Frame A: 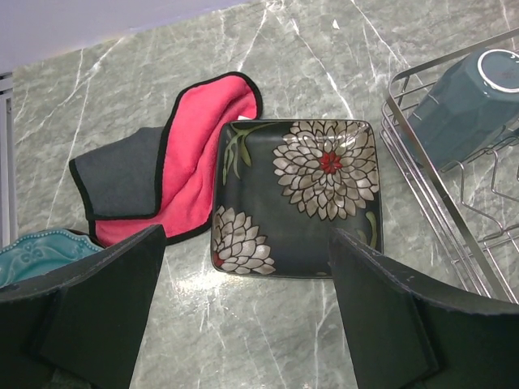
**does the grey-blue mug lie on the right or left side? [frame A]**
right

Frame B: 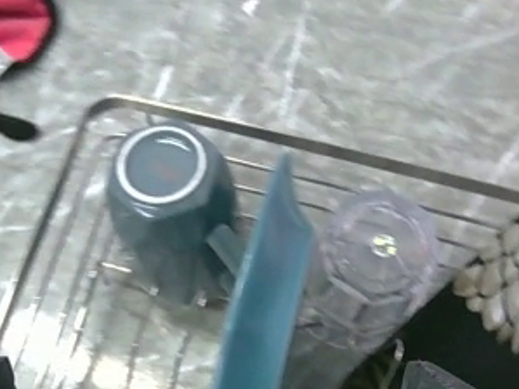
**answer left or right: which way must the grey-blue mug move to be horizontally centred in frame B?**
right

